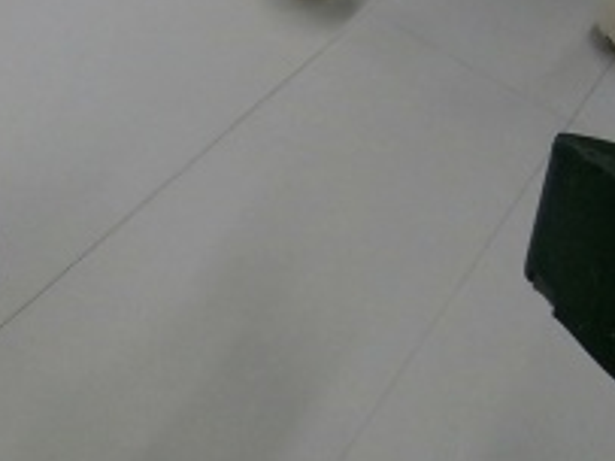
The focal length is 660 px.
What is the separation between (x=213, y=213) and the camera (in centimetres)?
20.3

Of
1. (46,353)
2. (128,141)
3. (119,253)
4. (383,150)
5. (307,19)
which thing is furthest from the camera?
(307,19)

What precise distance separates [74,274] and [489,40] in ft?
0.655

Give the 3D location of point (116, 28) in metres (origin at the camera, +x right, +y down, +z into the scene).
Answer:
(-0.074, -0.078, 0.246)

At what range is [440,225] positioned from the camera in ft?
0.722

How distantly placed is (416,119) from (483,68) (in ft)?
0.155

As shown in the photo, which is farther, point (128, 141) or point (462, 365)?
point (128, 141)

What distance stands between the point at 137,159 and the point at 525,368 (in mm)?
132

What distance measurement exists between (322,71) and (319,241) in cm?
8.0

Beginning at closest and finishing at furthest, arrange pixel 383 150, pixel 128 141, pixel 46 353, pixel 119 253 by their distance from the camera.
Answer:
pixel 46 353 < pixel 119 253 < pixel 128 141 < pixel 383 150

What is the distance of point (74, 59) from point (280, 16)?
8.7 cm

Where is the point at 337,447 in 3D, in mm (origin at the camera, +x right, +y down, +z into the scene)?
(7, 55, 168)

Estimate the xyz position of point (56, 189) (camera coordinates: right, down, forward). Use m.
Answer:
(-0.078, -0.013, 0.196)

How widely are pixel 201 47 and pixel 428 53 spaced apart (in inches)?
3.63

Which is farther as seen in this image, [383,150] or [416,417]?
[383,150]

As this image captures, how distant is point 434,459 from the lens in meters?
0.172

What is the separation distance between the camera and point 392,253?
209mm

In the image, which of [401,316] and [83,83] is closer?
[401,316]

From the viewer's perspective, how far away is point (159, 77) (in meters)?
0.235

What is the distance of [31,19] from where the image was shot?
23.9 centimetres

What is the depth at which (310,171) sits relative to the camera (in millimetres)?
223

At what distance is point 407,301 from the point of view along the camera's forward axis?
20.0 cm

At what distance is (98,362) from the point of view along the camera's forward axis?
6.55 inches
